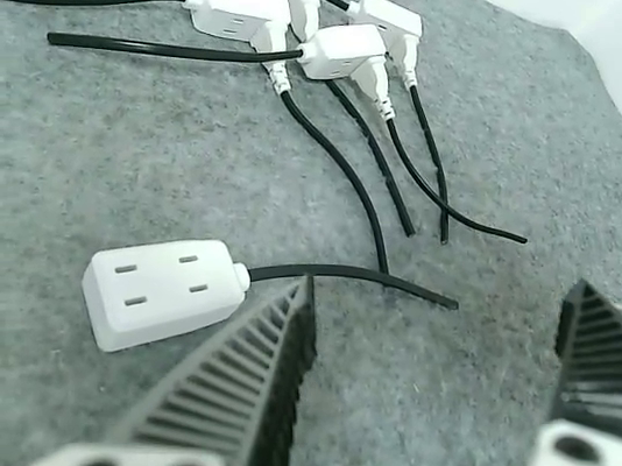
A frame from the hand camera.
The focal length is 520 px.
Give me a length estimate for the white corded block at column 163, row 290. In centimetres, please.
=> It comes to about 5.7 centimetres.
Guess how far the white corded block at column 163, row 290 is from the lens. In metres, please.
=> The white corded block at column 163, row 290 sits about 0.183 metres away.
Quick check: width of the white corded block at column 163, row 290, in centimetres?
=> I'd estimate 3.3 centimetres.
